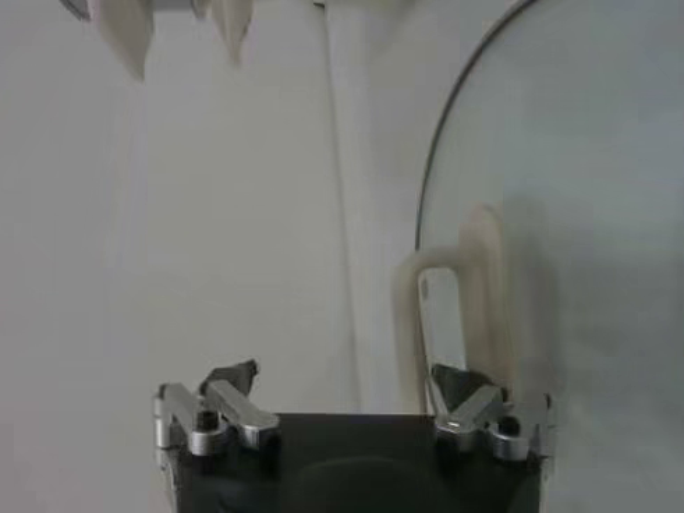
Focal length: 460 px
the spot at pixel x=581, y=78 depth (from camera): 174mm
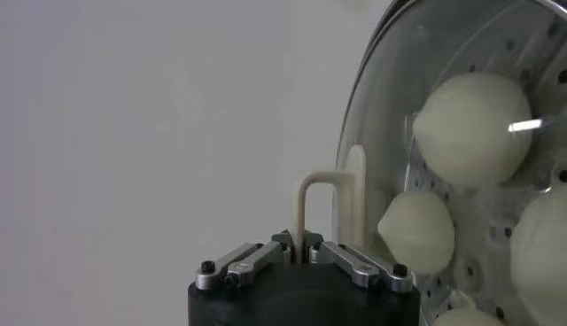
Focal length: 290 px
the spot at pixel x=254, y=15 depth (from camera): 498mm
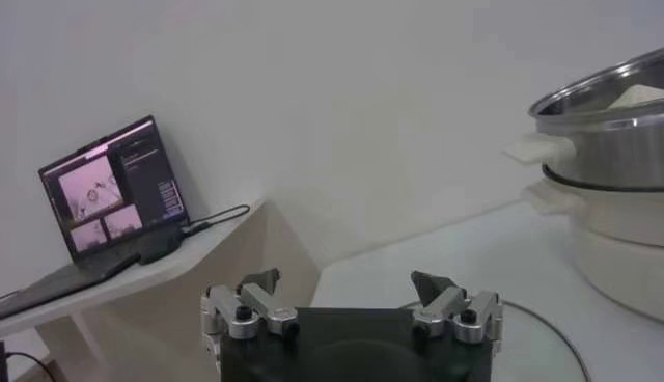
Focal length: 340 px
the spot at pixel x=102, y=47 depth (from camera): 774mm
